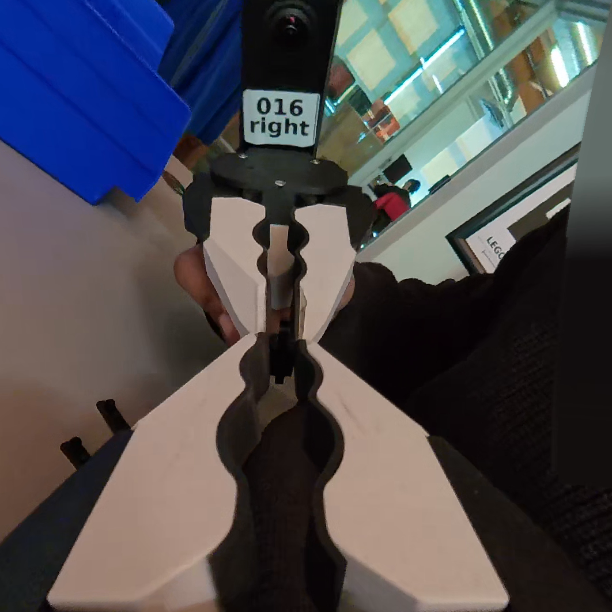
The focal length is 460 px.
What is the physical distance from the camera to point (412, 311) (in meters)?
0.42

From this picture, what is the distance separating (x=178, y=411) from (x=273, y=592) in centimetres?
14.2

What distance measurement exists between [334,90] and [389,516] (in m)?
5.77

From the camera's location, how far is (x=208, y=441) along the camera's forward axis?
0.290ft

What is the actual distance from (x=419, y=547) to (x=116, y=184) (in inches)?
13.22

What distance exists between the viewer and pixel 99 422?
0.22 m

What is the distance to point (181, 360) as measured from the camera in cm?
31.3

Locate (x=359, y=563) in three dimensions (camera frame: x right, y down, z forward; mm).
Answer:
(8, 39, 64)

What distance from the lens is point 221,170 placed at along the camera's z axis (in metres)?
0.25

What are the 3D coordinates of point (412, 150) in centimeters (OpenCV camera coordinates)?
(92.4, -130.5, 445.0)

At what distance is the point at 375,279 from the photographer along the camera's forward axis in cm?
41.0

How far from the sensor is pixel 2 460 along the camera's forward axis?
0.549 feet

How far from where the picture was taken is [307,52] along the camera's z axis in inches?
9.55

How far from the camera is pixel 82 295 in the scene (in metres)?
0.27

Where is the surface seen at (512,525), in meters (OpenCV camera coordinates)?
(0.034, 0.036, 0.072)
